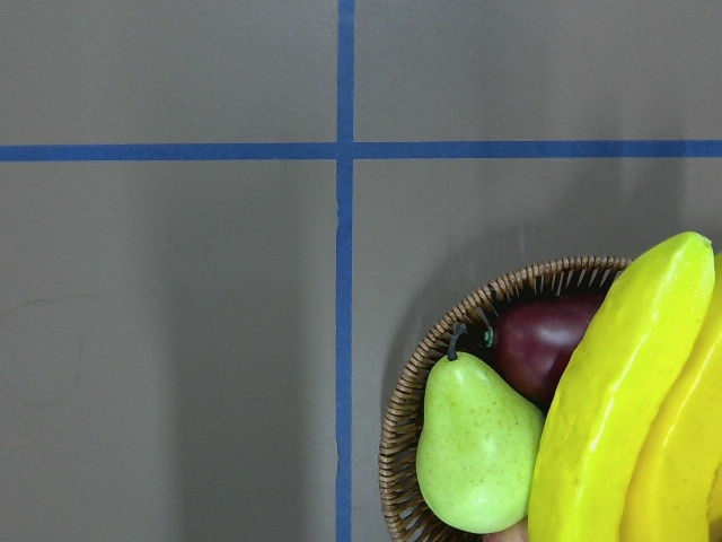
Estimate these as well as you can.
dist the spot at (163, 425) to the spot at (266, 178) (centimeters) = 17.3
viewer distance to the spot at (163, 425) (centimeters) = 33.8
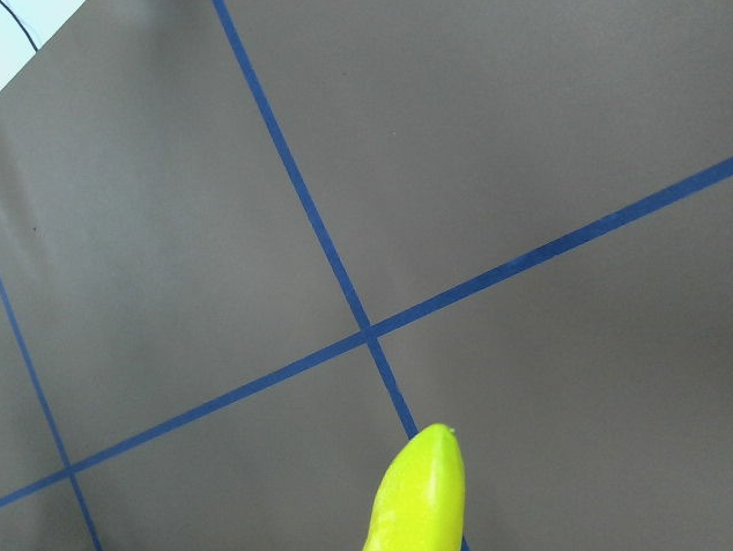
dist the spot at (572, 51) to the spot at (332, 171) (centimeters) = 18.8
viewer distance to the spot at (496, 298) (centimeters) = 38.0
